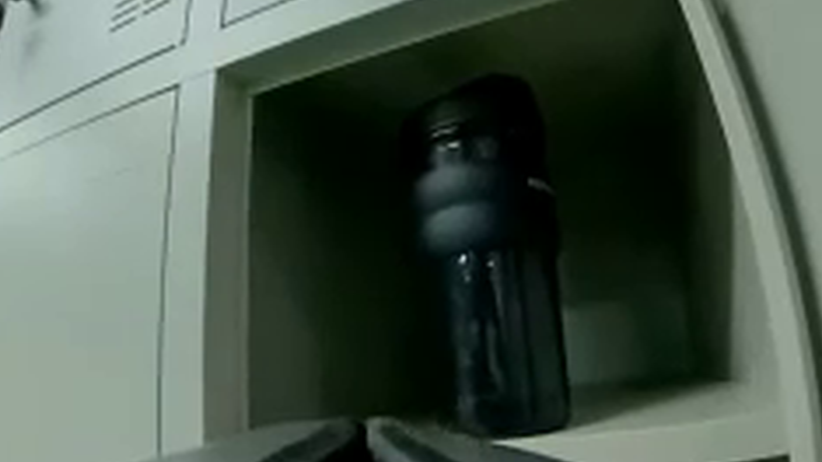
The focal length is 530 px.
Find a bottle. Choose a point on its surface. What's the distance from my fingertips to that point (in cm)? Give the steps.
Where the fingertips would meet: at (329, 404), depth ≈ 10.7 cm
Bottle: at (487, 264), depth ≈ 27.7 cm
Forward = object depth − fingertip depth = 27.7 − 10.7 = 17.0 cm
Right of the fingertips ≈ 7.5 cm
Down from the fingertips ≈ 0.5 cm
Distance = √(forward² + right² + down²) = √(17.0² + 7.5² + 0.5²) = 18.6 cm
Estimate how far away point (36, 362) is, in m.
0.315
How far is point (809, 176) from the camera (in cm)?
15.4
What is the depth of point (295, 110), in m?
0.357
